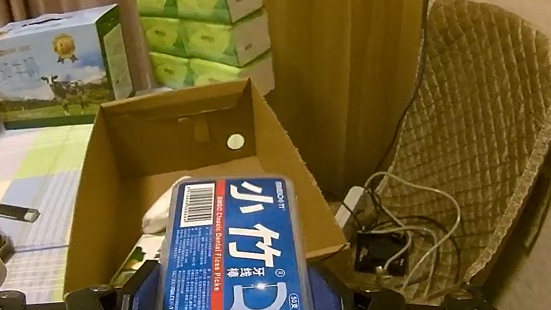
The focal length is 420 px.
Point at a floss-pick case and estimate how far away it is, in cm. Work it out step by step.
Location: (235, 259)
Edges: (160, 276), (306, 270)
Size in the image = sqrt((306 - 160)^2 + (276 - 270)^2) = 146 px
Physical size: about 4.7 cm
Depth = focal length * physical size / size in the image = 420 * 4.7 / 146 = 13.5 cm
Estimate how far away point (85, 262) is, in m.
0.342
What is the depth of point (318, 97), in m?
0.948
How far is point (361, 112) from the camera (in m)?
1.002
